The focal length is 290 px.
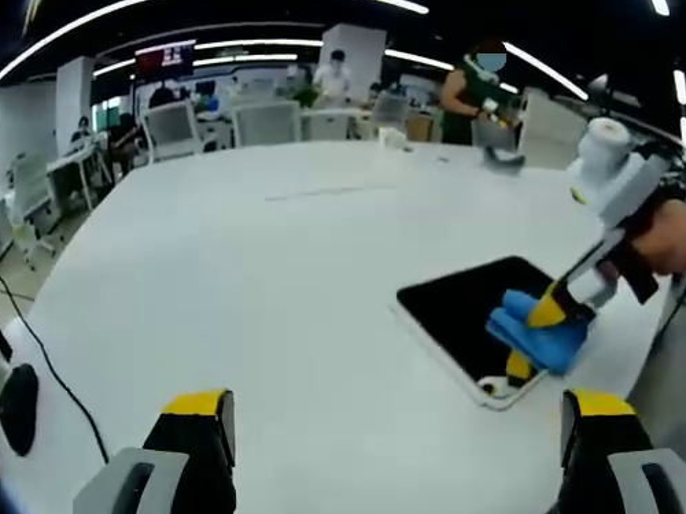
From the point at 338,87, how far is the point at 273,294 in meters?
4.056

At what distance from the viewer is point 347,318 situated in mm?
276

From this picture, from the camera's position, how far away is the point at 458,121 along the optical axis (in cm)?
150.7

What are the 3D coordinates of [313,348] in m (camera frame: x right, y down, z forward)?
(-0.027, 0.078, 0.241)

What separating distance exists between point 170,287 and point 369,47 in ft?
19.697

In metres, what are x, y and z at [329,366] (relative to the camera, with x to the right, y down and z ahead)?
(-0.013, 0.089, 0.226)

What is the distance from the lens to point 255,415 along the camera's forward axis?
18.3cm

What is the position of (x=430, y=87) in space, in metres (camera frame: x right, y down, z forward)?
(1.625, -3.485, 5.013)

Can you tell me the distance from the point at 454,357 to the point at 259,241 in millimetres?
295

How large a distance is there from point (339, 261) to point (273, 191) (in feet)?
0.976

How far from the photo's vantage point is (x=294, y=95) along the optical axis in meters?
3.027

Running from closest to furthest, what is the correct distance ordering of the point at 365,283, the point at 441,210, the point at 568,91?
the point at 365,283
the point at 441,210
the point at 568,91

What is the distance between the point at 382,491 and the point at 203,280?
0.286 m

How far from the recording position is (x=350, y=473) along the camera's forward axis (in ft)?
0.486

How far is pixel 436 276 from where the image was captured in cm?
34.0

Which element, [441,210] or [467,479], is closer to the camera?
[467,479]

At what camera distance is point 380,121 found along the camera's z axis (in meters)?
2.898

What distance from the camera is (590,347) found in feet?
0.729

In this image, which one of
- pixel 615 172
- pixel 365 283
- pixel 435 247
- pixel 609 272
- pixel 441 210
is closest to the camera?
pixel 615 172

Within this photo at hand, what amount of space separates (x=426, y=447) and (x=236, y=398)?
0.468 ft

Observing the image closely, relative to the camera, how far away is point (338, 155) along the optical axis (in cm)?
90.4

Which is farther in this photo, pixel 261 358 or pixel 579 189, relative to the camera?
pixel 261 358

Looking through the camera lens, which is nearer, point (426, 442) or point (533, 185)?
point (426, 442)
